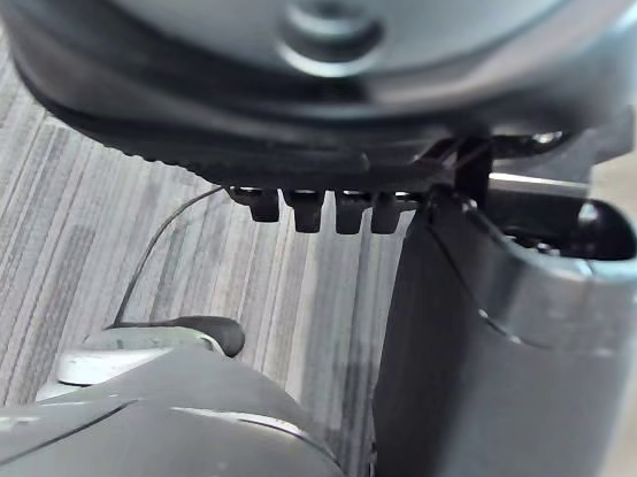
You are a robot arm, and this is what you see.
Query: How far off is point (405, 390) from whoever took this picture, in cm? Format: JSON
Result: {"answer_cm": 5}
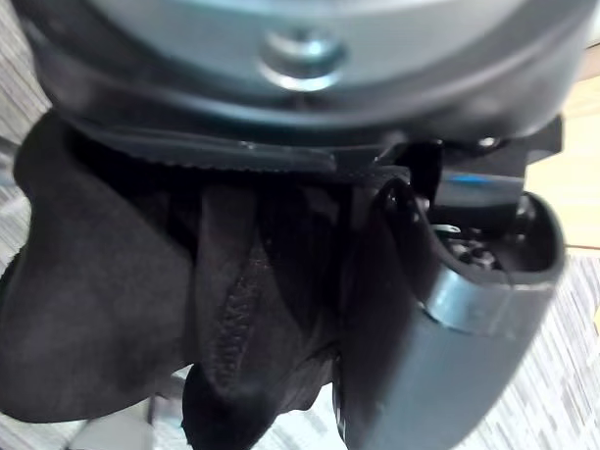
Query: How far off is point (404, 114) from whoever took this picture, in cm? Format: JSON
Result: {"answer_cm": 5}
